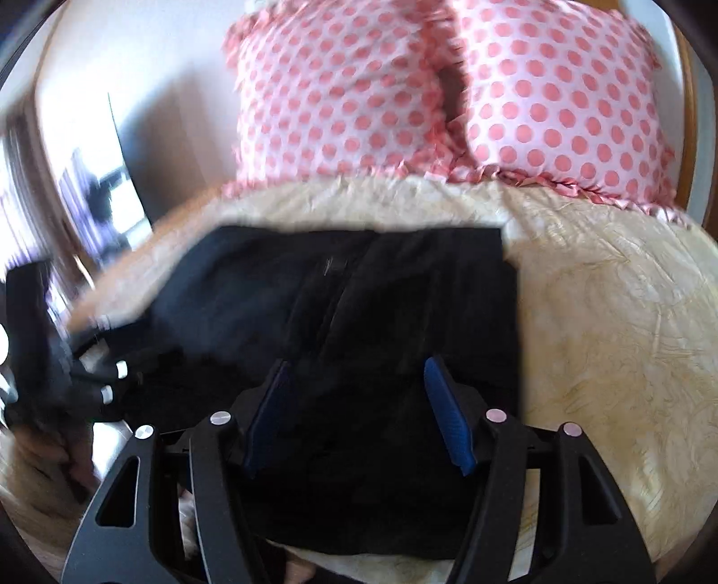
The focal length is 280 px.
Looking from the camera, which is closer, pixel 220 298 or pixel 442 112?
pixel 220 298

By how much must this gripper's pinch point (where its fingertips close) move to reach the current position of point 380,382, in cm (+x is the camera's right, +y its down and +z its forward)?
(1.0, 0.7, 0.1)

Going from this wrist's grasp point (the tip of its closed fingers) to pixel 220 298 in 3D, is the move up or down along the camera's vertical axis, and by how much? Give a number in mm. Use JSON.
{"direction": "up", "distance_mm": 32}

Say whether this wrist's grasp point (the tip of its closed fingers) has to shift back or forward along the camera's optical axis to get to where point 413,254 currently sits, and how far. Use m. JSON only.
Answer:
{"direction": "forward", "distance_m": 0.061}

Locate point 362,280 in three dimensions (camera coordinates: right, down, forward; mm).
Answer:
(3, -8, 171)

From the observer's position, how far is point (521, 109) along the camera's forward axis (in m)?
0.280

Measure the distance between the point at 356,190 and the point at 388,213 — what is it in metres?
0.101

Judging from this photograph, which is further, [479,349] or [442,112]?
[442,112]

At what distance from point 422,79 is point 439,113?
6.9 cm

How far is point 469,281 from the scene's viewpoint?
0.547 feet

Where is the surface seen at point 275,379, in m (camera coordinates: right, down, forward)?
(-0.030, 0.032, 0.095)

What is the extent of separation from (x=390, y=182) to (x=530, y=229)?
219 mm

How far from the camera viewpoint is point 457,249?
19.1 cm

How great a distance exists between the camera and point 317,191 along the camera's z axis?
416mm

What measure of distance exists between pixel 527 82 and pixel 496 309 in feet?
1.167

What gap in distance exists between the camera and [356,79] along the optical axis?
1.186ft

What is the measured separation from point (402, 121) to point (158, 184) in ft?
3.253

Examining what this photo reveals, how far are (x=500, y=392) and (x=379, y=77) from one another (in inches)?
18.32

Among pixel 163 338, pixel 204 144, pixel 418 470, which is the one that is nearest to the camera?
pixel 418 470

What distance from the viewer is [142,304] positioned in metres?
0.273

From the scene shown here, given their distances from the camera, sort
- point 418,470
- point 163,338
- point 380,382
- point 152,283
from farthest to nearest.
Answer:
point 152,283 → point 163,338 → point 380,382 → point 418,470

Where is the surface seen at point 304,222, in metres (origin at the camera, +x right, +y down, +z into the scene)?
(-0.068, -0.088, 0.336)

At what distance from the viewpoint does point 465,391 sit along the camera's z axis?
0.087m

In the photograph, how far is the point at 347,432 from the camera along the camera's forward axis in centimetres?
11.8

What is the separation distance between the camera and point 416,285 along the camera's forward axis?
0.550 ft

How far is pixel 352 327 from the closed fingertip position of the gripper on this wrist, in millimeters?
27

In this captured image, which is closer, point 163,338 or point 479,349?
point 479,349
